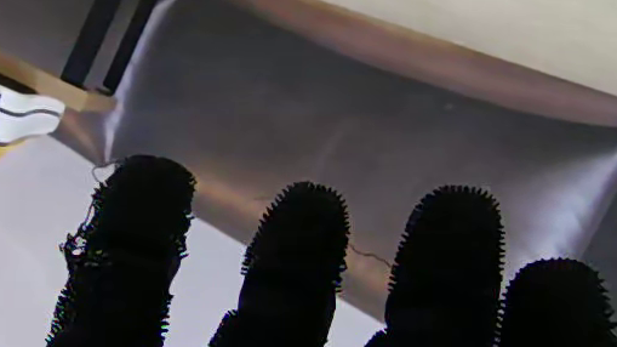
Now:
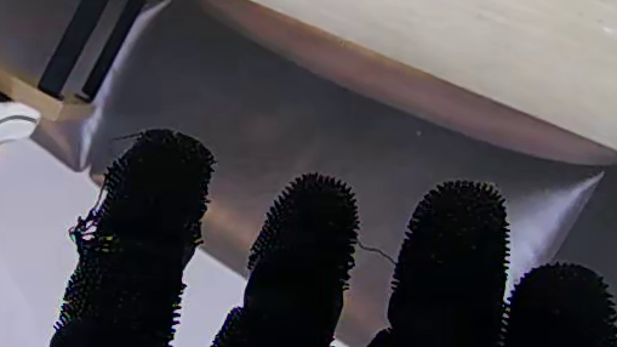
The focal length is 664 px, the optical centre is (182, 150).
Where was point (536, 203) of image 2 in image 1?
[577, 170]
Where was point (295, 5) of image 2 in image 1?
out of view
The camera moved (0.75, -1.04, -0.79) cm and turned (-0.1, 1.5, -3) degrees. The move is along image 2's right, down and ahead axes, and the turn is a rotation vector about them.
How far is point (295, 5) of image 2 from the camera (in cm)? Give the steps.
Match in image 1: out of view, so can't triangulate
Depth ≈ 54.4 cm
